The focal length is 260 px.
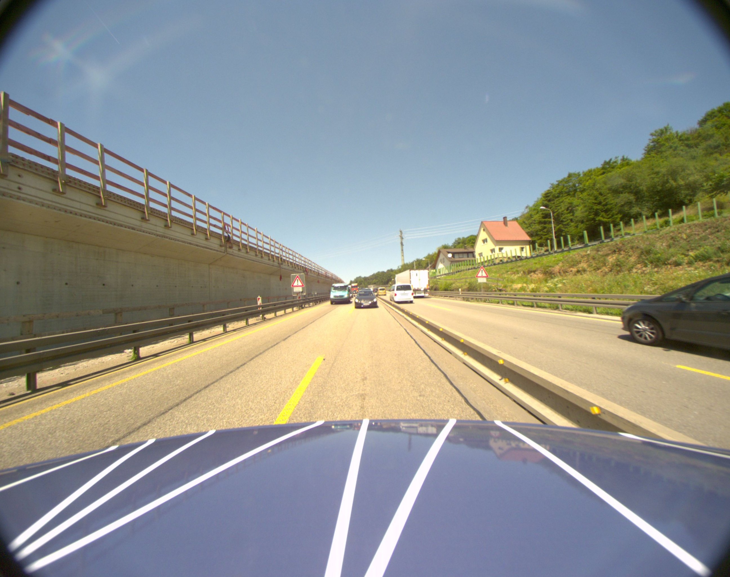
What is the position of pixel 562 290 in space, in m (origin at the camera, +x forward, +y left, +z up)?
(17.05, -13.04, 0.05)

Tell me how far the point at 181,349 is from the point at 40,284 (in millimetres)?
4189

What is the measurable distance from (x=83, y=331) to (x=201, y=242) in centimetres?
617

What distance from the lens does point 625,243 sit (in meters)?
18.4

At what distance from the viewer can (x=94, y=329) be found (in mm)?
8780

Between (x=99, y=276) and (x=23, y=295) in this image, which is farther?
(x=99, y=276)

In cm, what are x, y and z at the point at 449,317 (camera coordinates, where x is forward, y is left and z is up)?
(1378, -446, -137)

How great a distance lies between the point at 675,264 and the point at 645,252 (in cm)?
192

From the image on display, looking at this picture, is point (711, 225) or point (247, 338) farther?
point (711, 225)

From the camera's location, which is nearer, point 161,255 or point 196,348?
point 196,348

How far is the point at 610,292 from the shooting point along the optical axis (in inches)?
551

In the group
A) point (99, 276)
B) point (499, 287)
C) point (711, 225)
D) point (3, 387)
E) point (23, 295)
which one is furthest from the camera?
point (499, 287)

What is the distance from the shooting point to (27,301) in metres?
7.08

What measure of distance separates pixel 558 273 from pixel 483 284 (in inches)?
242

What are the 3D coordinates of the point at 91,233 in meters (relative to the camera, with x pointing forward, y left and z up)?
(8.15, 8.74, 1.84)

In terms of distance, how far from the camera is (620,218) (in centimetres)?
4223

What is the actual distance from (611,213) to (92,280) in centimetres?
5683

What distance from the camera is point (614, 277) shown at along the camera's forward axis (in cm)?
1503

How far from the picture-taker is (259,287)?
22576 millimetres

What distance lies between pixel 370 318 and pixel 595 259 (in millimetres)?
19100

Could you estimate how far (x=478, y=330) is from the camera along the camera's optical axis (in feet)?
31.2

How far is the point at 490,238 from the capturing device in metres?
53.8

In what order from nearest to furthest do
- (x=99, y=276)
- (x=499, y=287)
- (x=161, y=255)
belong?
(x=99, y=276), (x=161, y=255), (x=499, y=287)
